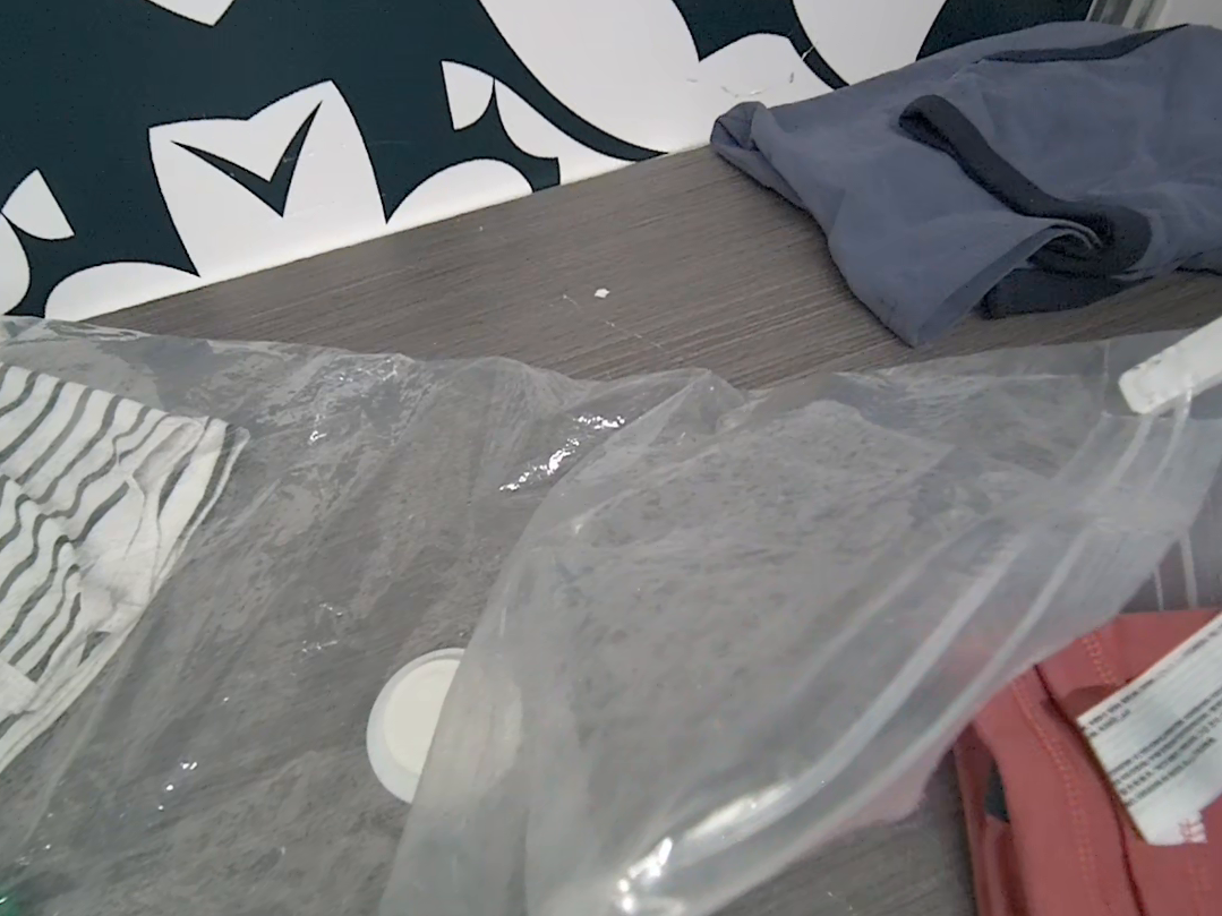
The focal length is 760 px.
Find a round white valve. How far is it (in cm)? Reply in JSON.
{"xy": [404, 727], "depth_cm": 26.3}
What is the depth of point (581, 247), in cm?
45.5
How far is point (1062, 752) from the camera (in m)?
0.23
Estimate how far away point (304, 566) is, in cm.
31.5
